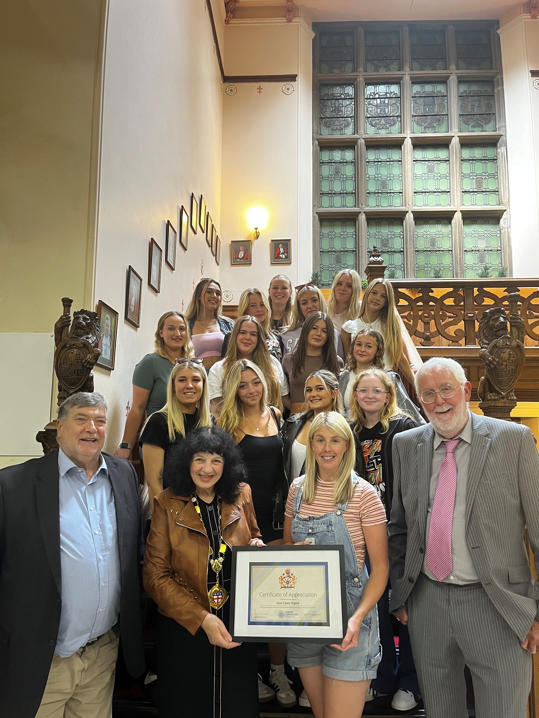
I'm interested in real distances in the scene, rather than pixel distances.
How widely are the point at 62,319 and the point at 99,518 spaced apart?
3.18ft

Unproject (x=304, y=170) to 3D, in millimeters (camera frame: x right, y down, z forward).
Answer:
(579, -3155, 9672)

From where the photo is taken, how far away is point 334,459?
7.92 ft

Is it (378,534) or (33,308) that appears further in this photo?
(33,308)

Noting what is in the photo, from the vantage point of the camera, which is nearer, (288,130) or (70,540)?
(70,540)

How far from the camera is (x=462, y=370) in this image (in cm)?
238

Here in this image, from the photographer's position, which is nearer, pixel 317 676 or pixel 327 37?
pixel 317 676

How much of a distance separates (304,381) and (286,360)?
0.24 m

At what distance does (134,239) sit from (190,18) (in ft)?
13.3

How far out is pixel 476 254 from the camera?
9703mm

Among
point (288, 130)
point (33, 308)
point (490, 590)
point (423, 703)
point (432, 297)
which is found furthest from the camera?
point (288, 130)

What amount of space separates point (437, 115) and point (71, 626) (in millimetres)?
10278

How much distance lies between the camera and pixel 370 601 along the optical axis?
2.24 m

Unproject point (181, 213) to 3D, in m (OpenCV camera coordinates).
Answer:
(-1.00, -1.64, 6.55)

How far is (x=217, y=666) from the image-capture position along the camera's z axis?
235cm

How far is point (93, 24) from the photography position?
3.83 m

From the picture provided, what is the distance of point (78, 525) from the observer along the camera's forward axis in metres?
2.27

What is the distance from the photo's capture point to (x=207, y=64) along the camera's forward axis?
838cm

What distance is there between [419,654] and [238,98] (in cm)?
947

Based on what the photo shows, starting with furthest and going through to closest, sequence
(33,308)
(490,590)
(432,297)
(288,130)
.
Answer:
(288,130), (432,297), (33,308), (490,590)

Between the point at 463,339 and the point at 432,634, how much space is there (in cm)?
547

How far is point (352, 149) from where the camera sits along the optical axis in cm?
1025

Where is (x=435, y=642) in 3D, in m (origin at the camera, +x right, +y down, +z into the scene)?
(0.62, 1.07, 2.17)
